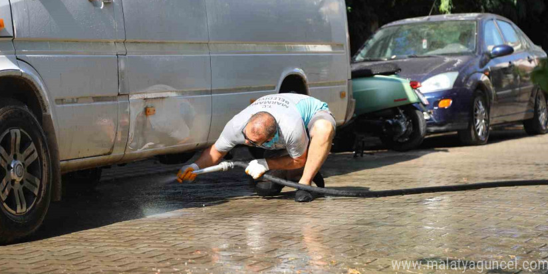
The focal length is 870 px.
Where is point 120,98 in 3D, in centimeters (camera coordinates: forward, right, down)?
(650, -115, -29)

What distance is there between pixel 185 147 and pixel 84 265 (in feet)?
8.92

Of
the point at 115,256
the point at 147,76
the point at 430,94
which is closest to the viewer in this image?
the point at 115,256

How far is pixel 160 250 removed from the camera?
5286 mm

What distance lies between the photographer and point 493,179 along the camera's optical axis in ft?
28.5

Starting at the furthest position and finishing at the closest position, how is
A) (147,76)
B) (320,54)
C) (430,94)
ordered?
(430,94), (320,54), (147,76)

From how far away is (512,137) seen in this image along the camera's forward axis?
46.9ft

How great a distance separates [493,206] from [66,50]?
137 inches

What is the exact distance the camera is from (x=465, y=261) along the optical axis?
191 inches

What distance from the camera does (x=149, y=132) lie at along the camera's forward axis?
6.85 metres

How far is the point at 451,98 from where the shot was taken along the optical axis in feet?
38.5

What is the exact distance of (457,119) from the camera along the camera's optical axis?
11.8 metres

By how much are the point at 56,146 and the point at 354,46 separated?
431 inches

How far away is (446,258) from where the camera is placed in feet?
16.2

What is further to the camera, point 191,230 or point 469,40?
point 469,40

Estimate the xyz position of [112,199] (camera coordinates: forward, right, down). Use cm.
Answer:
(799, -148, 58)

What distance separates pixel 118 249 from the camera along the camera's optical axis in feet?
17.5

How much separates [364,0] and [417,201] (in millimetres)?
8831

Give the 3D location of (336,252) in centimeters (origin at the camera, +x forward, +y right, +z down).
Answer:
(512, 37, 68)

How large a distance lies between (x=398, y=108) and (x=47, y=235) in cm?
652

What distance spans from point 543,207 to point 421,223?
49.7 inches

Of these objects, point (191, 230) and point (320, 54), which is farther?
point (320, 54)
